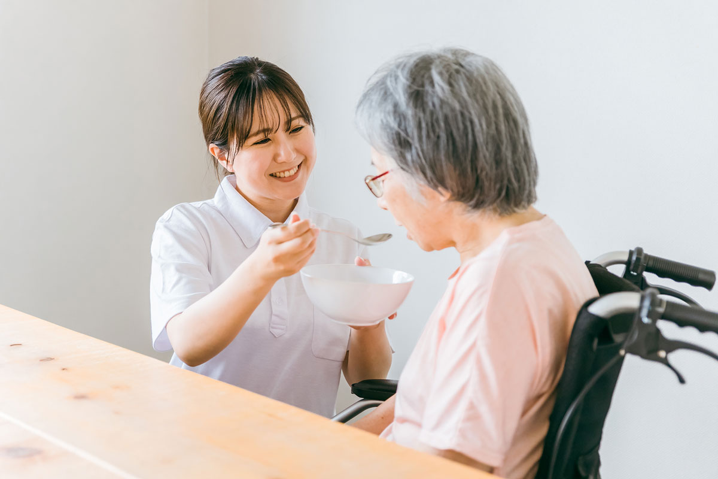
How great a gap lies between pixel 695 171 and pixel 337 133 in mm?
1308

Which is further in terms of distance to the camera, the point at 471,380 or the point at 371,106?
the point at 371,106

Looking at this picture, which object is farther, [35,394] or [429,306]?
[429,306]

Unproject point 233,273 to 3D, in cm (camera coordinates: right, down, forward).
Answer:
(-24, 7, 119)

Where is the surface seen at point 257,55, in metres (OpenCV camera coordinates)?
(-0.44, -0.80, 2.68)

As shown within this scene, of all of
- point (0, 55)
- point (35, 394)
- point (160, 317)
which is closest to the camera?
point (35, 394)

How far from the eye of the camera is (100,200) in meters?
2.50

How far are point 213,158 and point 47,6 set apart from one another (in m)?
1.22

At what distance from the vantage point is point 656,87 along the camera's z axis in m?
1.74

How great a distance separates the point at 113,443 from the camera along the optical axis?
70cm

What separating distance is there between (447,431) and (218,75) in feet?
3.54

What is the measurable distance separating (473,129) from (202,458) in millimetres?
529

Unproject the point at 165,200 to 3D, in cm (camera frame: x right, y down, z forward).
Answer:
(-87, -18, 275)

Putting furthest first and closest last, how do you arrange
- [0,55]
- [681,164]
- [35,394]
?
[0,55] > [681,164] > [35,394]

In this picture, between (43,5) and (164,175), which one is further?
(164,175)

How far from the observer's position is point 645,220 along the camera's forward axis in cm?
181

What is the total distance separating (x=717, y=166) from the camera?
5.46ft

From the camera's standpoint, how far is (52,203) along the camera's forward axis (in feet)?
7.72

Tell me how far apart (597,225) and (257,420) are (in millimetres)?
1441

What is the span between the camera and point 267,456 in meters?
0.68

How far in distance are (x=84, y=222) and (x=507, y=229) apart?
6.82ft

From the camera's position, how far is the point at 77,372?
92cm

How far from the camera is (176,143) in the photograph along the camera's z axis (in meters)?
2.77
